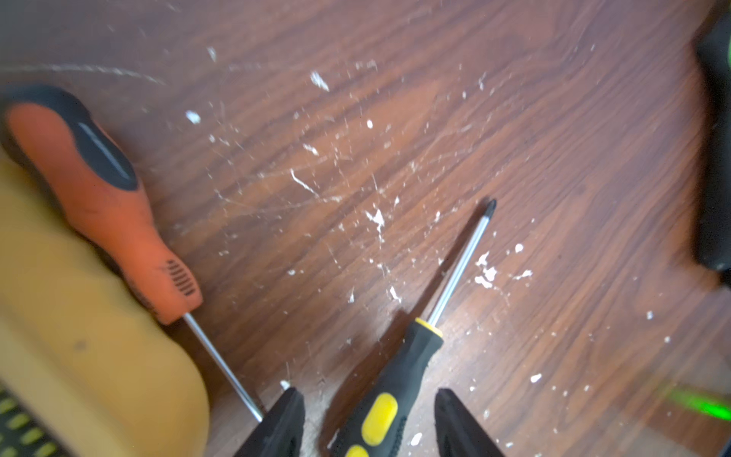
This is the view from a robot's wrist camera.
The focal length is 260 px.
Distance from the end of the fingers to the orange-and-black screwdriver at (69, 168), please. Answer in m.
~0.118 m
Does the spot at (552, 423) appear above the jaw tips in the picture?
no
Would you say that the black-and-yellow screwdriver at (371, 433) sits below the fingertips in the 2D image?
yes
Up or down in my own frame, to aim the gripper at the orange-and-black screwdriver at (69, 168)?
up
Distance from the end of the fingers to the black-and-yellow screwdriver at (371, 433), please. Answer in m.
~0.023 m
